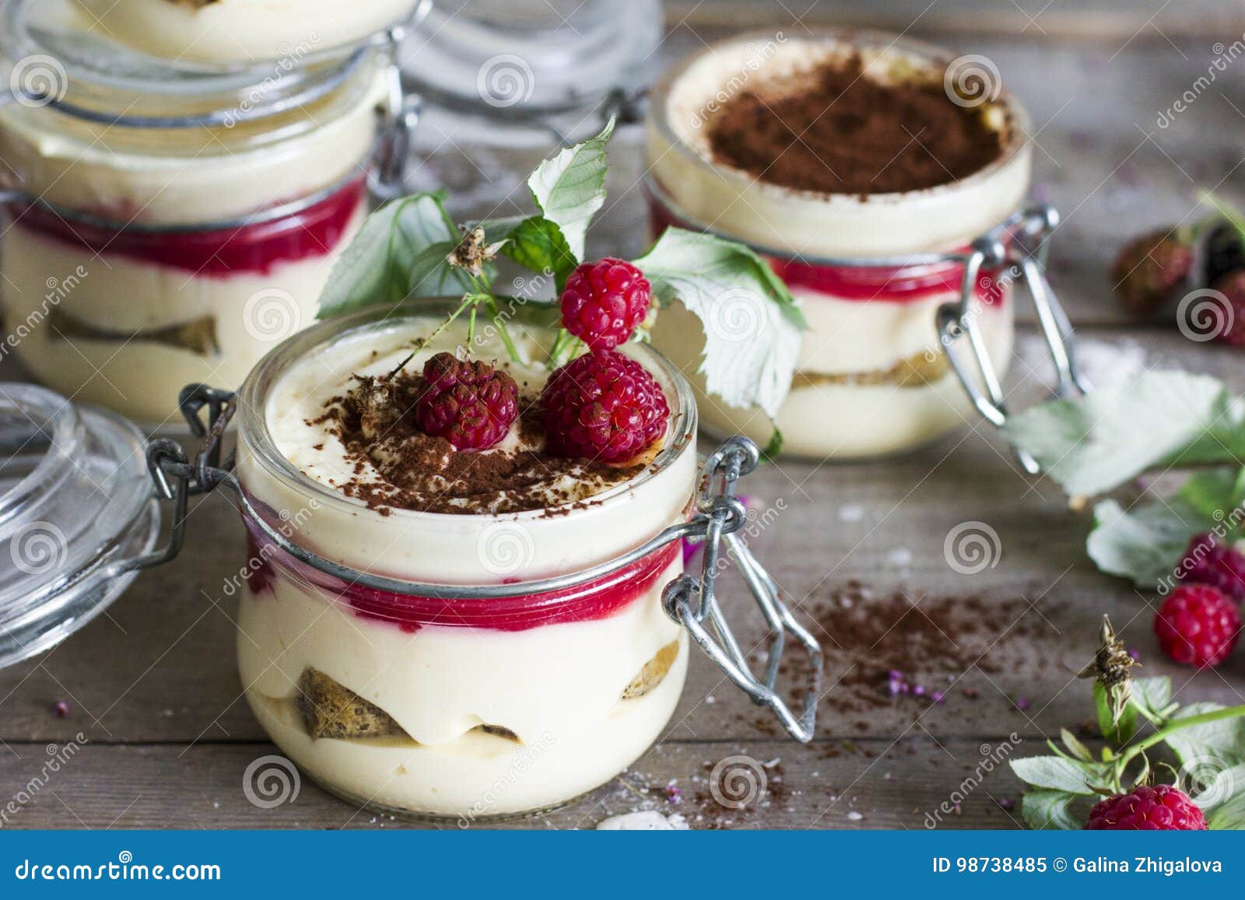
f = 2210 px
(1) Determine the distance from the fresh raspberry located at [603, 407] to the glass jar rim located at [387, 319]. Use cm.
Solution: approx. 5.8cm
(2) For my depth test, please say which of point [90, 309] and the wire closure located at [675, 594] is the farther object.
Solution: point [90, 309]
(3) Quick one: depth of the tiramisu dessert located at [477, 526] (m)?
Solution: approx. 0.347m
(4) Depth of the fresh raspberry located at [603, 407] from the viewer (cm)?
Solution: approx. 36.1cm
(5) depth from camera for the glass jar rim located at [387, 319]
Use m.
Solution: approx. 0.400m
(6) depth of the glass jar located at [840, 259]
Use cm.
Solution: approx. 45.7cm
